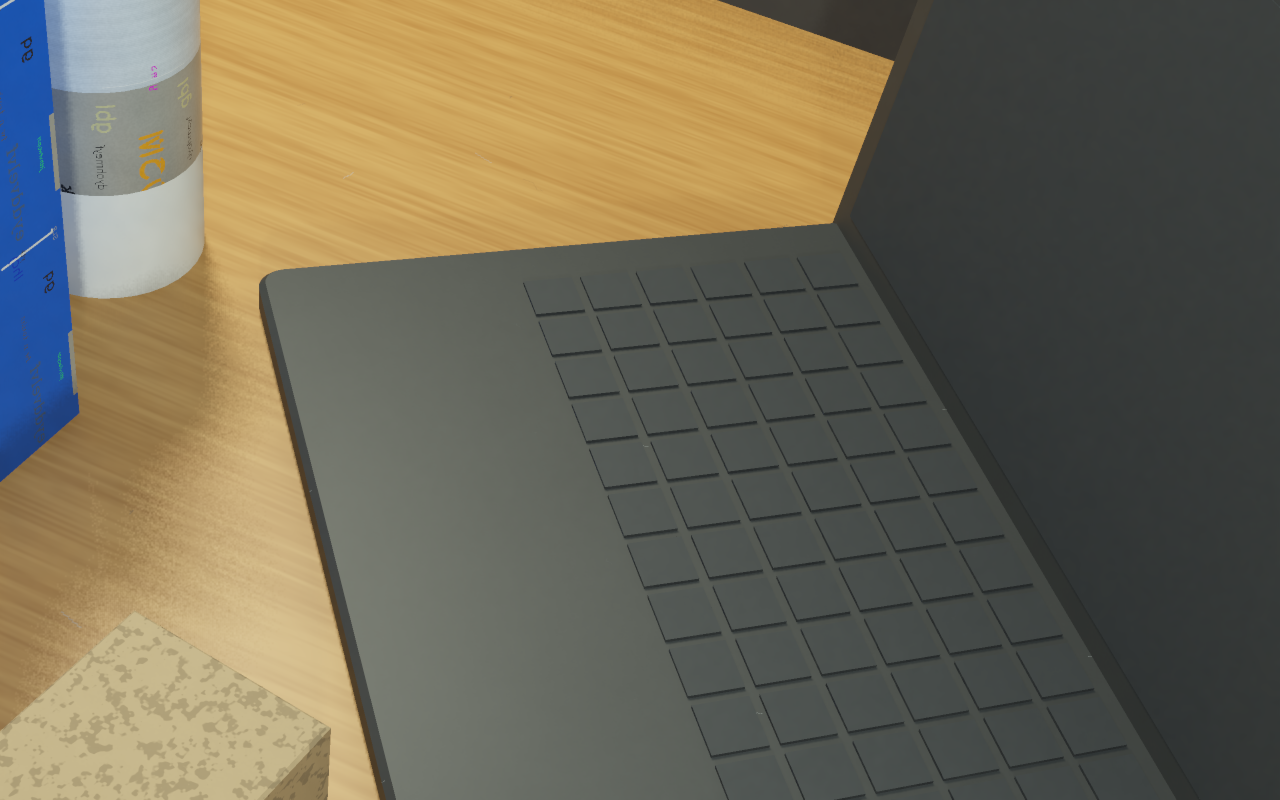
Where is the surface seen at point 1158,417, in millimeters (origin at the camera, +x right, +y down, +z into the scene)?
(134, 5, 487)

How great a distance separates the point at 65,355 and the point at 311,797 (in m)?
0.18

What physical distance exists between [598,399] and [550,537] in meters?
0.06

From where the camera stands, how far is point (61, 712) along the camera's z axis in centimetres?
39.1

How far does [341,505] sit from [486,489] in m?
0.04

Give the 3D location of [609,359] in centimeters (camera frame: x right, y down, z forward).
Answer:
(-0.9, -1.2, 57.9)

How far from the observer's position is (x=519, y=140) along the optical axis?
2.220 ft

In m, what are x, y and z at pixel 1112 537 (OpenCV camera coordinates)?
(0.127, 0.037, 0.507)

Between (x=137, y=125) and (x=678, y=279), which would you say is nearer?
(x=137, y=125)

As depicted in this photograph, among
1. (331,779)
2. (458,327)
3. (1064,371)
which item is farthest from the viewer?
(458,327)

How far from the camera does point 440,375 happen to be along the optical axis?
1.848 feet

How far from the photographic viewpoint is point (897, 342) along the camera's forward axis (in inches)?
23.81

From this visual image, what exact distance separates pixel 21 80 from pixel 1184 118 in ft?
0.95

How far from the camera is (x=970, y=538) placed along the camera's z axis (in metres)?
0.54

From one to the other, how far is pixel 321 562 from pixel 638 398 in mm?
110

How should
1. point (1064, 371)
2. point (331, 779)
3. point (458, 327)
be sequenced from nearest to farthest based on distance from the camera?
point (331, 779) < point (1064, 371) < point (458, 327)

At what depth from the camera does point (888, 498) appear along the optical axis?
550mm

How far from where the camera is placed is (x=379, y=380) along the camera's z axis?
0.56m

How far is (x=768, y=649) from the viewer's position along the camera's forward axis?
0.50 m

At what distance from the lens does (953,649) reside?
511mm

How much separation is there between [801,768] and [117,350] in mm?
245

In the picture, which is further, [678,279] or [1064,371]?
[678,279]

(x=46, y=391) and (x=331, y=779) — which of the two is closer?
(x=331, y=779)
